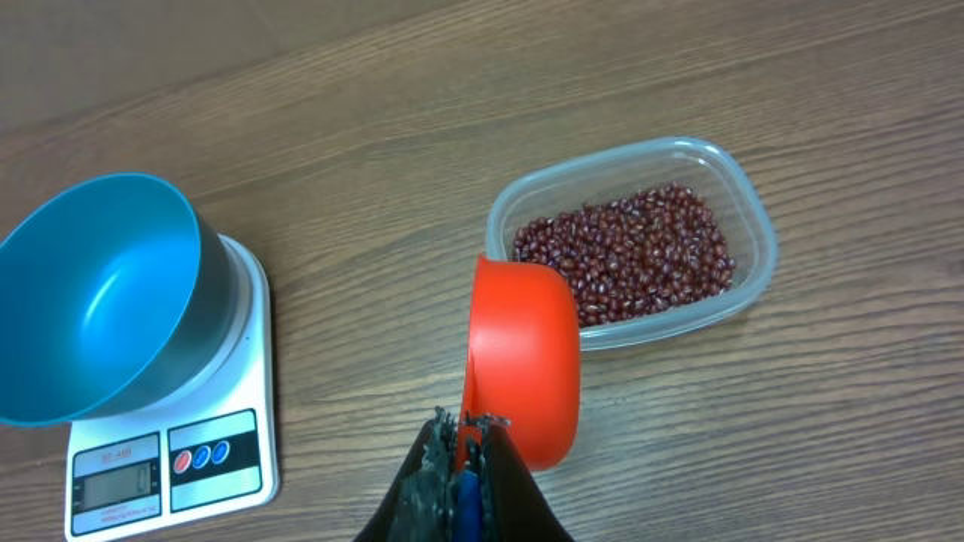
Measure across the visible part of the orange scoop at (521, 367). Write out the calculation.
True size ≈ 2.9 cm
Opposite edges: (467, 362), (580, 373)
Size in the image = sqrt((580 - 467)^2 + (373 - 362)^2) = 114 px
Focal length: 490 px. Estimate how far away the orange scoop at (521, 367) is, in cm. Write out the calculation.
Distance from the camera = focal length * true size / size in the image = 490 * 2.9 / 114 = 12.5 cm
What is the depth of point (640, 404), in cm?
31.5
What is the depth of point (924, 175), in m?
0.34
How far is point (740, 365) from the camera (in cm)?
31.4
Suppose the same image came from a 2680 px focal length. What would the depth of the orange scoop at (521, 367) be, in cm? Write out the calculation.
Distance from the camera = focal length * true size / size in the image = 2680 * 2.9 / 114 = 68.2 cm
